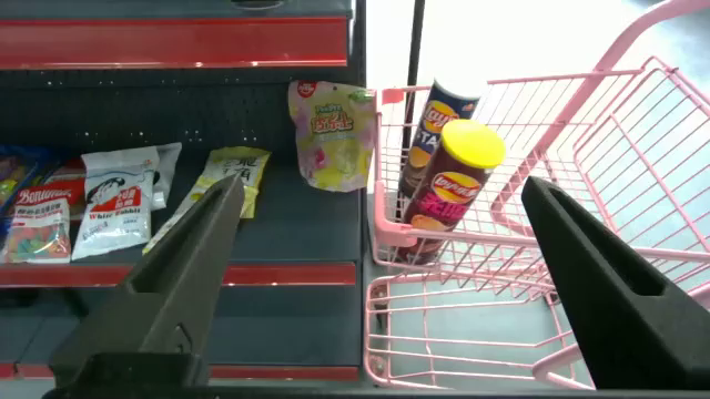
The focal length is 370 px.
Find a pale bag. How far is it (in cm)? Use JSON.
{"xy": [330, 133], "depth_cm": 67.1}
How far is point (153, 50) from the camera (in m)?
0.324
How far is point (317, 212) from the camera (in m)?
0.697
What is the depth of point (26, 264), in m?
0.634
